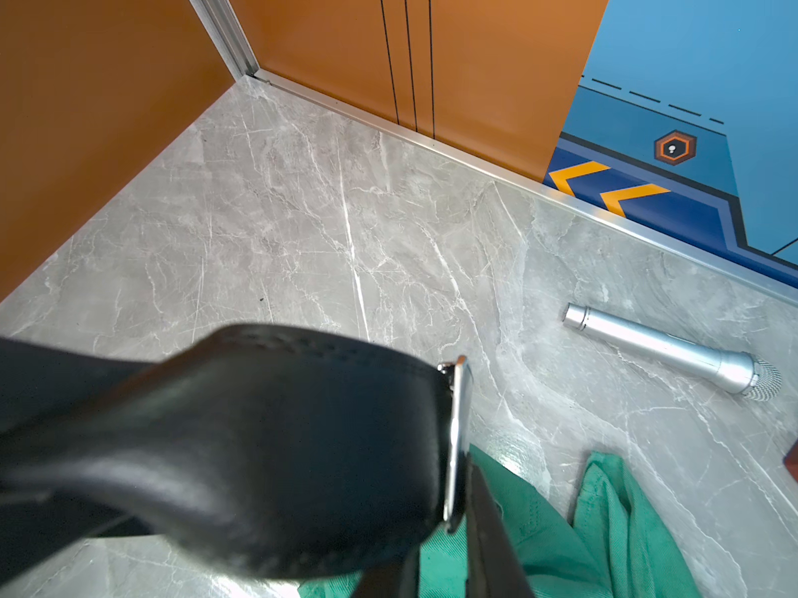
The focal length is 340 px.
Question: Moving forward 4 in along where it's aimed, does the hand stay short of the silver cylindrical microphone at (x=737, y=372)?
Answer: yes

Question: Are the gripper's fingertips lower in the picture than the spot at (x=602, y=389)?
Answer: Yes.

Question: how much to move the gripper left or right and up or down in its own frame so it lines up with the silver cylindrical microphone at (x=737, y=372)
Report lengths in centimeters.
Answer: It's 32.6 cm to the right and 15.5 cm down in the gripper's frame.

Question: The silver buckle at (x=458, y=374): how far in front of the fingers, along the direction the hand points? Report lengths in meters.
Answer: 0.007 m from the fingertips.

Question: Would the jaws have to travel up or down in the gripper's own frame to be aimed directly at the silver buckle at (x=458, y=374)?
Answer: In the end effector's frame, pointing straight at the silver buckle at (x=458, y=374) requires the gripper to move up.

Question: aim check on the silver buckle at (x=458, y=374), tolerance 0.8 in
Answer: no

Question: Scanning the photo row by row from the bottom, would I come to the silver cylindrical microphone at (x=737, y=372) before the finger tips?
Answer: No.

